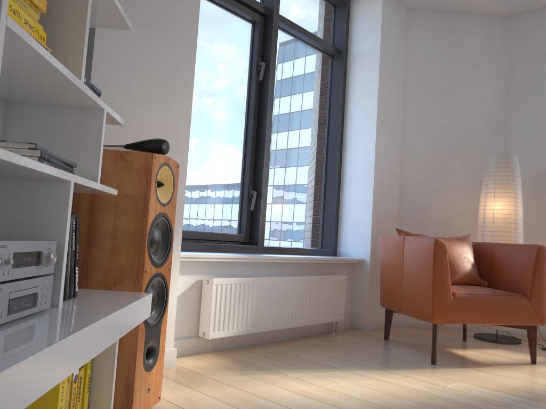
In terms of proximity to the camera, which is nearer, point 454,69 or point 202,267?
point 202,267

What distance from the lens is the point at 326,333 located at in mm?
3756

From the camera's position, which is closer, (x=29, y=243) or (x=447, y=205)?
(x=29, y=243)

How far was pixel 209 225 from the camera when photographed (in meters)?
3.32

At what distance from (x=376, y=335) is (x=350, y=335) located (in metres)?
0.23

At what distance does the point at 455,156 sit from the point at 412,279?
69.3 inches

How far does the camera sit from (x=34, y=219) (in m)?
1.24

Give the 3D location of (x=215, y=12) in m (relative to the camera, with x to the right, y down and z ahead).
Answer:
(-0.41, -1.37, 3.37)

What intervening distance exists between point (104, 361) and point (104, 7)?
3.69 ft

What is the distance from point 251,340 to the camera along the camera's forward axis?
10.4 ft

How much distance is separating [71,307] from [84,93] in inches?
23.0

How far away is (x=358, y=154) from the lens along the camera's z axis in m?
4.18

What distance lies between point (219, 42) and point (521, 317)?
2783 mm

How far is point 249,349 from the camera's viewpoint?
9.95 ft

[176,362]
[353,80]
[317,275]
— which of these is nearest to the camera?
[176,362]

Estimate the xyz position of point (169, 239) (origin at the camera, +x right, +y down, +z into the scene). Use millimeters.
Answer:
(-425, 144, 1948)

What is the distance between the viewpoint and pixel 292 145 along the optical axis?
13.1ft

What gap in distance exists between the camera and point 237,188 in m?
3.52

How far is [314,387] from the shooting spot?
2319mm

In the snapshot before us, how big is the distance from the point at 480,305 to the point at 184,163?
2.04 meters

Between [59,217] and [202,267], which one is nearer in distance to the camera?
[59,217]

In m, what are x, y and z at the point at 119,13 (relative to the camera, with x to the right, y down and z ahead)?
(-0.51, -0.64, 1.58)

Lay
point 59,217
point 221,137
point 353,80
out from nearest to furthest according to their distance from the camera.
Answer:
point 59,217
point 221,137
point 353,80
